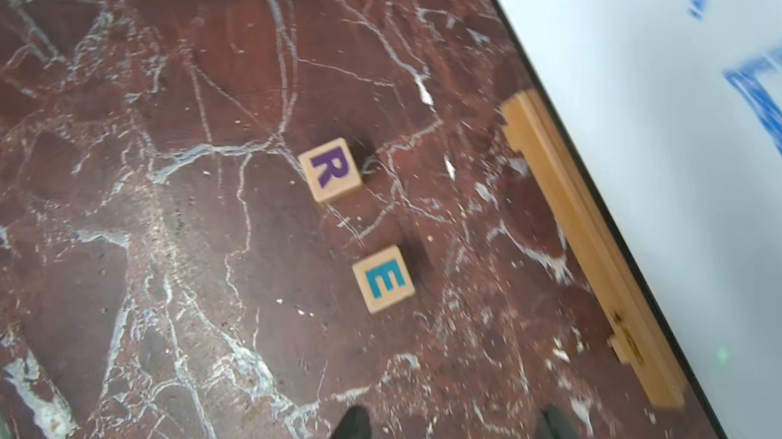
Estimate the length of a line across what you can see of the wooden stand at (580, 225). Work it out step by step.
Actual size ≈ 19.1 cm
Edges: (515, 95), (672, 407)
Size in pixels = sqrt((672 - 515)^2 + (407 - 95)^2) = 349 px
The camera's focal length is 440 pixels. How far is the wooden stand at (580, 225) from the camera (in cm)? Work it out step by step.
Depth = focal length * actual size / size in pixels = 440 * 19.1 / 349 = 24.1 cm
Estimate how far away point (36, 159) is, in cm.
26.9
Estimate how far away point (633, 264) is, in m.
0.264
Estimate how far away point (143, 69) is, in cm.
28.4
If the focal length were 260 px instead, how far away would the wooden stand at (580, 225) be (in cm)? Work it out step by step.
Depth = focal length * actual size / size in pixels = 260 * 19.1 / 349 = 14.2 cm
